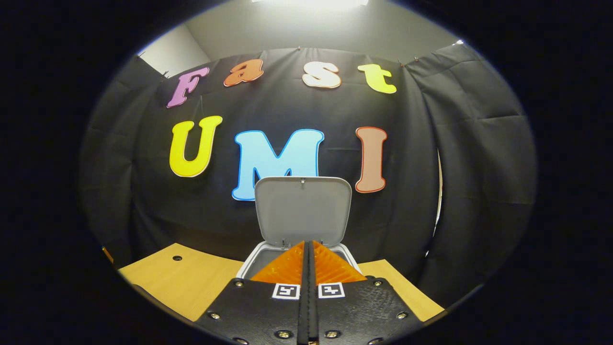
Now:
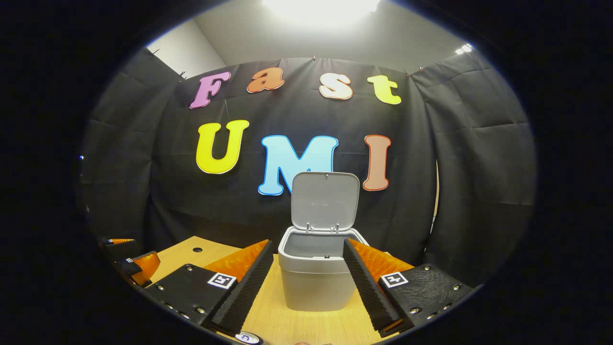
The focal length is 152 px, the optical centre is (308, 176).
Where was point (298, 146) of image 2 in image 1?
[276, 142]
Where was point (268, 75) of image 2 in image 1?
[247, 67]
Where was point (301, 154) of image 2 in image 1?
[280, 151]
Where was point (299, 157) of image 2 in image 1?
[277, 155]
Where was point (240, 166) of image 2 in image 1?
[214, 168]
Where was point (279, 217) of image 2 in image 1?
[258, 226]
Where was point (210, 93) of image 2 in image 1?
[187, 90]
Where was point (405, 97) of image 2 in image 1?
[401, 87]
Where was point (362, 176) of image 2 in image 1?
[354, 175]
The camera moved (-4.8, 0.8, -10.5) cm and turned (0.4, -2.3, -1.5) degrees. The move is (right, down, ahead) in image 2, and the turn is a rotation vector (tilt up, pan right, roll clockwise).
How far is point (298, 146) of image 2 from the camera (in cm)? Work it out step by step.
Same point in image 1: (276, 142)
Lens distortion: too large to triangulate
Depth ≈ 65.0 cm
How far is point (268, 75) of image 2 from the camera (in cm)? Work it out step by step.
Same point in image 1: (247, 67)
Lens distortion: too large to triangulate
Depth ≈ 67.1 cm
